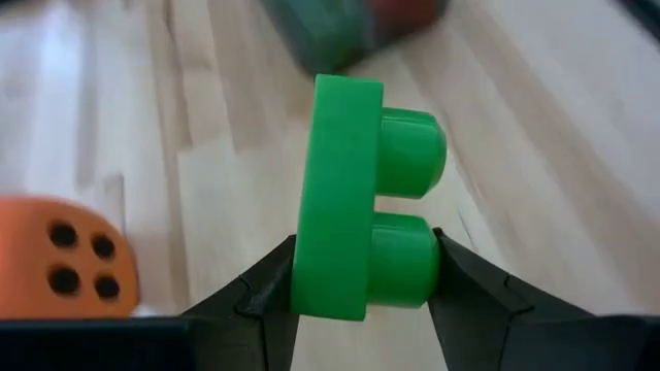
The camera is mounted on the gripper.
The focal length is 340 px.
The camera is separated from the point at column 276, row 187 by 8.5 inches.
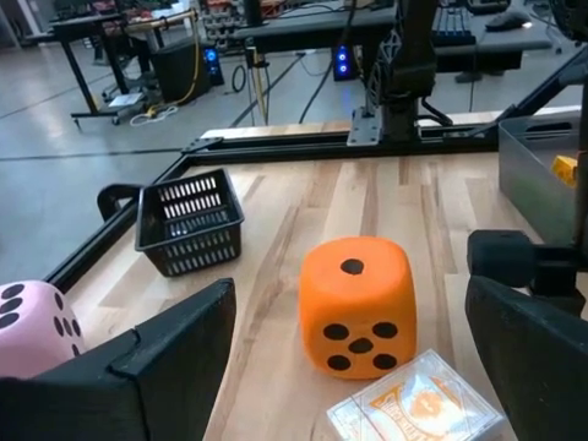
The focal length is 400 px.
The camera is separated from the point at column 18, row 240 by 96.7 inches.
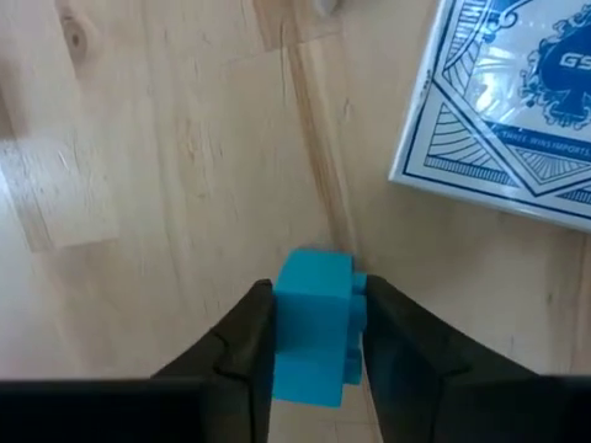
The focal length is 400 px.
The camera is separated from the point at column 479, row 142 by 3.6 inches.
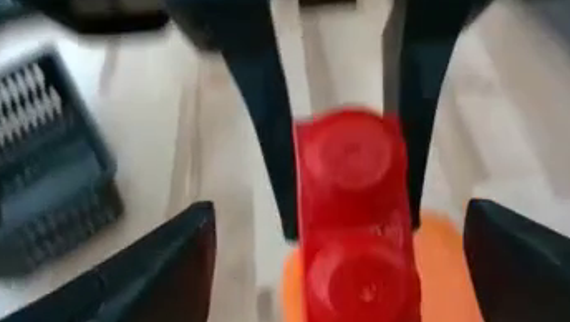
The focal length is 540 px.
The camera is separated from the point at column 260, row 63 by 6.1 inches.
